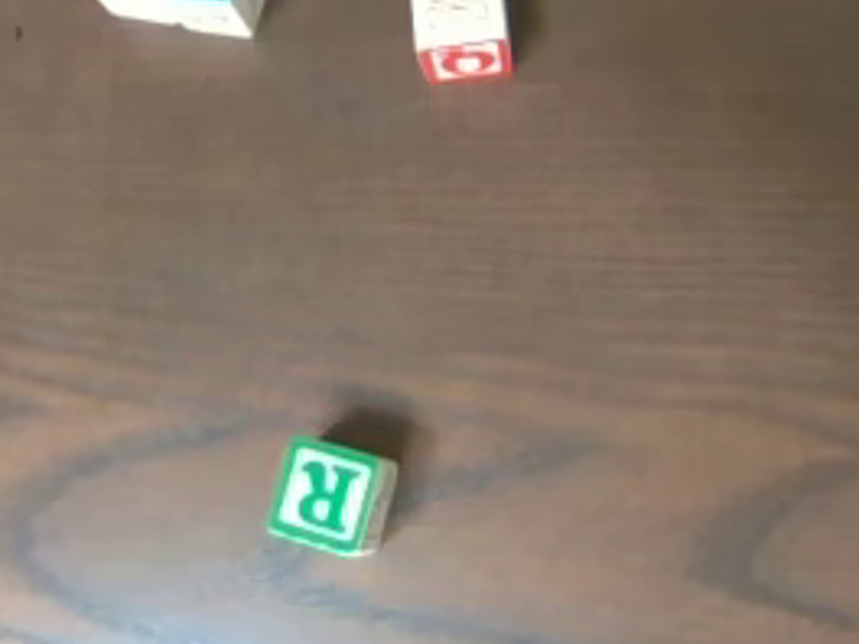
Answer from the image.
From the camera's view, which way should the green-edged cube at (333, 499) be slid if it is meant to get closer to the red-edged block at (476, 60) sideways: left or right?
Right
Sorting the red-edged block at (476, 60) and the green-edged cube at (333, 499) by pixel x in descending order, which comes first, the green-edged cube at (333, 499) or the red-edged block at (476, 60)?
The red-edged block
